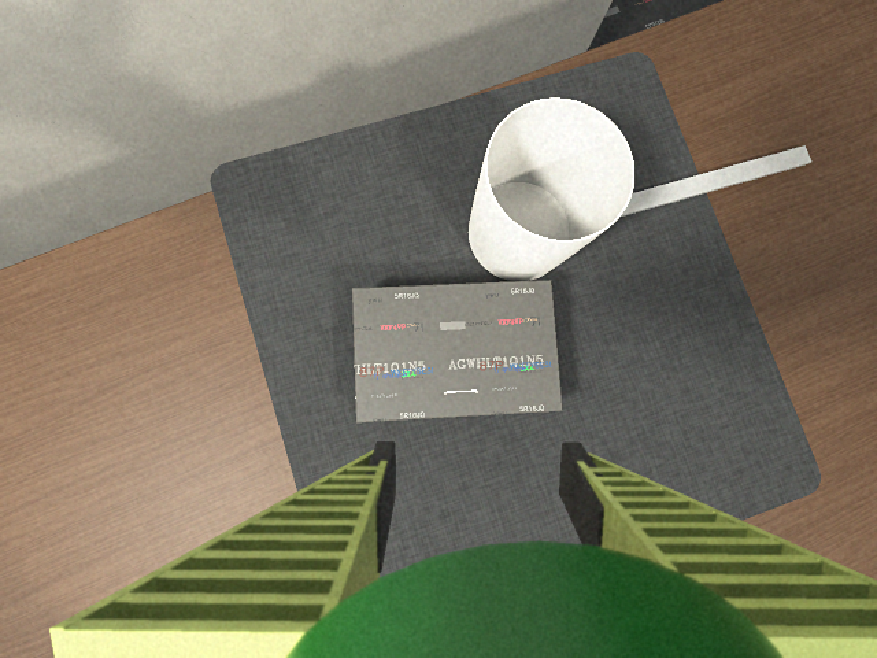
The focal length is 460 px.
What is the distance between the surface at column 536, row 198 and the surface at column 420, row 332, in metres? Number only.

0.157

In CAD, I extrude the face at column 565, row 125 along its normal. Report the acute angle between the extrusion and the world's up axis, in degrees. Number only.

89

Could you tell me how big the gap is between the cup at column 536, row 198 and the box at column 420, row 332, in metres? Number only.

0.008

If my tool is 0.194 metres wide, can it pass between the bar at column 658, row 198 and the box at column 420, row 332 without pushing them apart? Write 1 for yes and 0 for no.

0

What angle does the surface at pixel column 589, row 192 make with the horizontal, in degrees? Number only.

88

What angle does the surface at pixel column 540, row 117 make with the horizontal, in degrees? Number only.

89

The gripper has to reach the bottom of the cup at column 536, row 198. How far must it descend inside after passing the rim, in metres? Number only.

0.106

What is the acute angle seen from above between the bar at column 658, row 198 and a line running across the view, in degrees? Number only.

17

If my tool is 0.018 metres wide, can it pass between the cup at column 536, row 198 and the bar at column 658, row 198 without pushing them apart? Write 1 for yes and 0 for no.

1

